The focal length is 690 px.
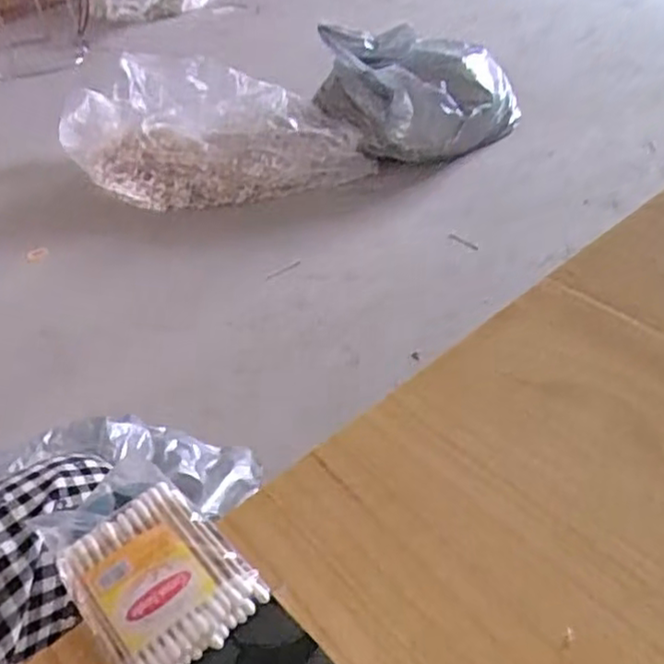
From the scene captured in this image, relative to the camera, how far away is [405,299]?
1.22 meters

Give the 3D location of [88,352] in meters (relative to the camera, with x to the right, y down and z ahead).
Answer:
(-0.439, 0.038, 1.253)

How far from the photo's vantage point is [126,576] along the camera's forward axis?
0.943 feet

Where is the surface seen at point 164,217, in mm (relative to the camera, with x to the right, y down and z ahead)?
(-332, -227, 1373)

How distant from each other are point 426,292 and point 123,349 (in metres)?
0.55

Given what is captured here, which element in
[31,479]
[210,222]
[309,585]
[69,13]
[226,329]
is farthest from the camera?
[69,13]

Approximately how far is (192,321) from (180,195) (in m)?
0.28

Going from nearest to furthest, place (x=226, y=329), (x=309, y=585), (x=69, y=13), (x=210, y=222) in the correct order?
(x=309, y=585)
(x=226, y=329)
(x=210, y=222)
(x=69, y=13)

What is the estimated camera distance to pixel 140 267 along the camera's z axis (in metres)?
1.31

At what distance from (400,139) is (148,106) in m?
0.51

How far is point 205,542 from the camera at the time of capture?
29.9cm

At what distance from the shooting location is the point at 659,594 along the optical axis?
28.3 centimetres

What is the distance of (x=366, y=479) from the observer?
0.33 meters

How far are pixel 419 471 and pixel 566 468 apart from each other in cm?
7.0

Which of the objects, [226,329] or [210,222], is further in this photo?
[210,222]

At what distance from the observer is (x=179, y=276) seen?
4.188ft

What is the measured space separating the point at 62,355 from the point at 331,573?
109.0 centimetres

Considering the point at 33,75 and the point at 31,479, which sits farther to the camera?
the point at 33,75

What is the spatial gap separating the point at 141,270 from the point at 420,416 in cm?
103.9

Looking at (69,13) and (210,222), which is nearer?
(210,222)

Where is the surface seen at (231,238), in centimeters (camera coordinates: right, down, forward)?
(-19.1, -17.7, 131.0)

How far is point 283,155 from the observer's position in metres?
1.34

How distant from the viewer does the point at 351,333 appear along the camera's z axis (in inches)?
47.80
